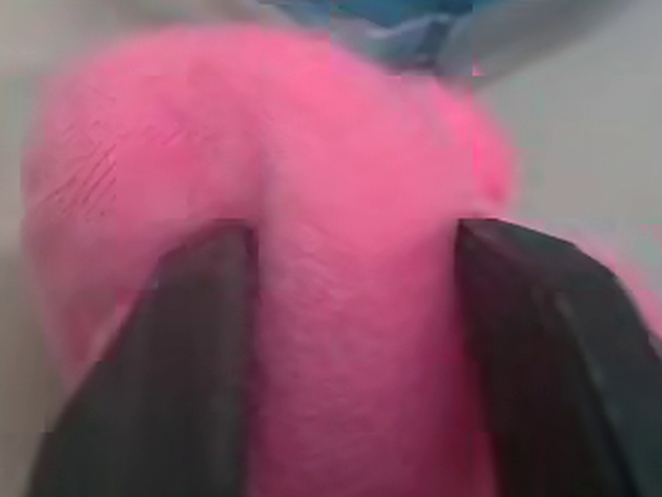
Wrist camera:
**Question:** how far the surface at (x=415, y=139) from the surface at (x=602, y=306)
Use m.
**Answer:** 0.036

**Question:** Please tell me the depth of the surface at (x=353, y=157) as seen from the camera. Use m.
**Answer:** 0.098

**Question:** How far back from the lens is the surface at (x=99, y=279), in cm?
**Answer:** 10.0

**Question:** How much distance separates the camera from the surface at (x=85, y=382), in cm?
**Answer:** 6.9

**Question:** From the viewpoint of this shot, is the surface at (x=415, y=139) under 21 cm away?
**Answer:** yep

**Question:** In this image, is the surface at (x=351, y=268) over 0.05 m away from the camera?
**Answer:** yep

